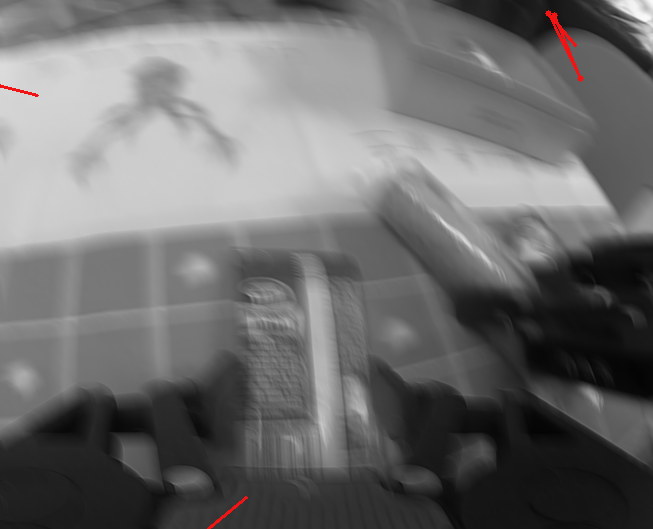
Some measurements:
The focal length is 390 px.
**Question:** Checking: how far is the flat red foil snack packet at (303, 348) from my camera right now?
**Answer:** I'd estimate 14.6 cm.

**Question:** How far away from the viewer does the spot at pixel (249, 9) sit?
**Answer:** The spot at pixel (249, 9) sits about 37.1 cm away.

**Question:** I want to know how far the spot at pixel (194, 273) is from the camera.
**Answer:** 18.7 cm, roughly.

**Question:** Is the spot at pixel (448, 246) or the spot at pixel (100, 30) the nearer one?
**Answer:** the spot at pixel (448, 246)

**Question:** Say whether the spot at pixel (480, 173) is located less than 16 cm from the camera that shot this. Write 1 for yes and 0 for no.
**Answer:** 0

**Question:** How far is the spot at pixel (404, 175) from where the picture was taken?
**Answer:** Maybe 20.3 cm.

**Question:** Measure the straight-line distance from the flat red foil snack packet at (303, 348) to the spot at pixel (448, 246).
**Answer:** roughly 9.2 cm

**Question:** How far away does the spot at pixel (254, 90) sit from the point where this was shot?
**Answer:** About 29.1 cm from the camera.

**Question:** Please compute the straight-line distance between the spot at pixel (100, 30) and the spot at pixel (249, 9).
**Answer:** Looks like 17.4 cm.

